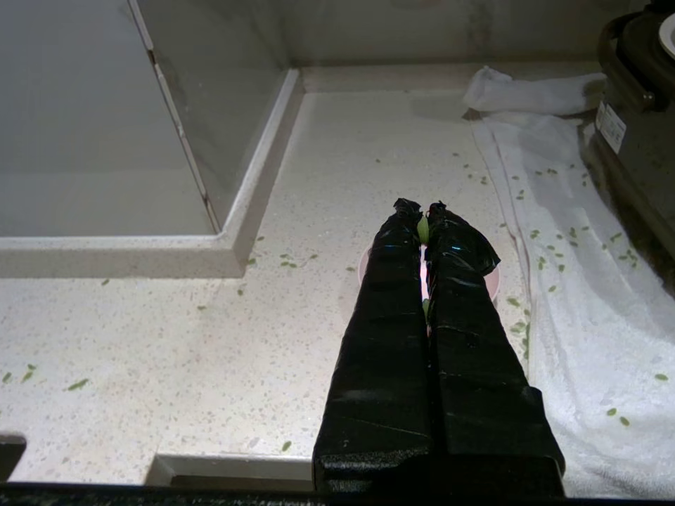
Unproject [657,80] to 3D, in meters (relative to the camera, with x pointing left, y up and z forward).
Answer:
(-0.267, 0.145, 0.358)

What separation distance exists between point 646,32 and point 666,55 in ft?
0.210

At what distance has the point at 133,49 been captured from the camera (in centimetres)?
33.1

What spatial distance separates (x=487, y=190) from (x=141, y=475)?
0.446 meters

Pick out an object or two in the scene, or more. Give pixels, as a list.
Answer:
- bowl (492, 280)

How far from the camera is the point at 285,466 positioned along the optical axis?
0.333 metres

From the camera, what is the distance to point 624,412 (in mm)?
314

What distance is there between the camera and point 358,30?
0.718 metres

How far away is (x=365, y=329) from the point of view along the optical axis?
93 mm

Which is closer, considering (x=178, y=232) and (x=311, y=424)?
(x=311, y=424)

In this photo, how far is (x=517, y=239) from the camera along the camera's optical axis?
1.518ft

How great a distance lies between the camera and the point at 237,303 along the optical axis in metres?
0.444

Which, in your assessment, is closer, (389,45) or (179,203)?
(179,203)

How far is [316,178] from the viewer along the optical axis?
0.591 meters

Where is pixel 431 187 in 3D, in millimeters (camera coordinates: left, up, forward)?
(-116, 79, 551)

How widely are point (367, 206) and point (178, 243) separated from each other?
21.1 cm

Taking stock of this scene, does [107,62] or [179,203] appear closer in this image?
[107,62]

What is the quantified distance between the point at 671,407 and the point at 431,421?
0.341 m
